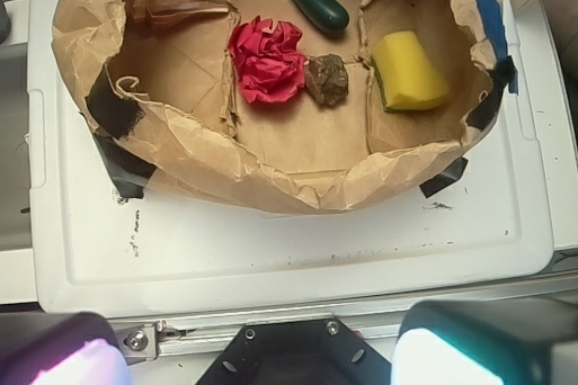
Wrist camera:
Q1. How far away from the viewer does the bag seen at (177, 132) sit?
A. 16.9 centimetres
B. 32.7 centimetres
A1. A

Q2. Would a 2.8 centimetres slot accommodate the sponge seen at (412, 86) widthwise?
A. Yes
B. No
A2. B

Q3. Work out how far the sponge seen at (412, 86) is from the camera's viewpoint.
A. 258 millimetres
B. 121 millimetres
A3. A

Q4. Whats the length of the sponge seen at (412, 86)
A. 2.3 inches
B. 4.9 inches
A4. A

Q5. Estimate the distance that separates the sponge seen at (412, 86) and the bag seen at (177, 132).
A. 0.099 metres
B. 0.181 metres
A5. B

